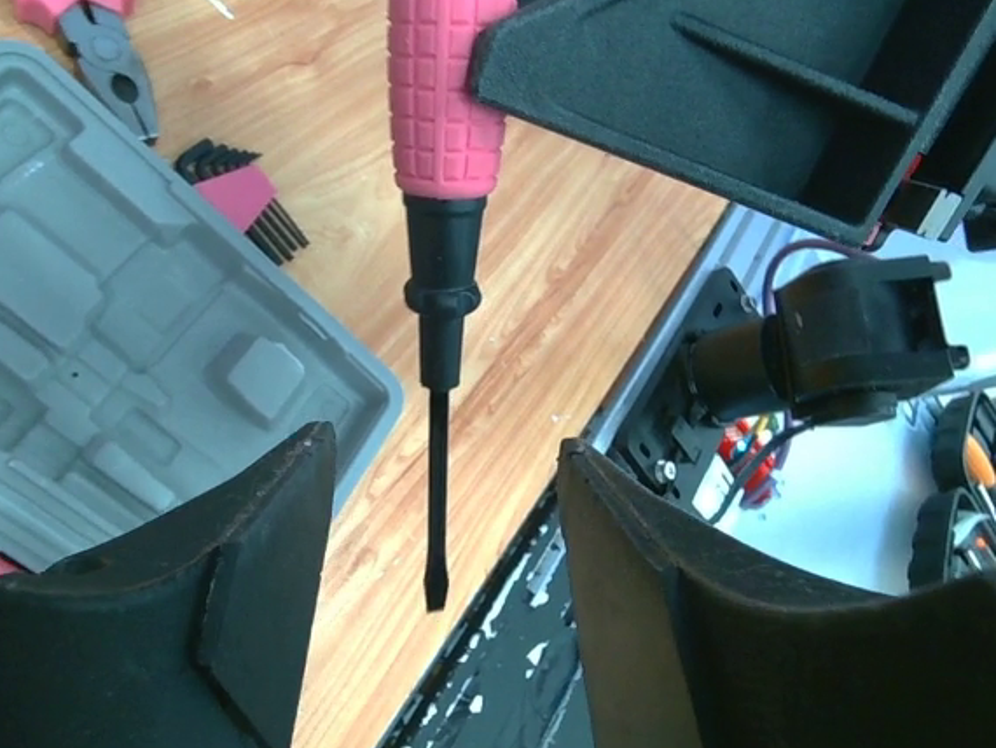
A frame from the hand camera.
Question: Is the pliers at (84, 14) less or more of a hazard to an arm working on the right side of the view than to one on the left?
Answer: less

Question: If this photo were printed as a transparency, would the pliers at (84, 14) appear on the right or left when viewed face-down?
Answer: right

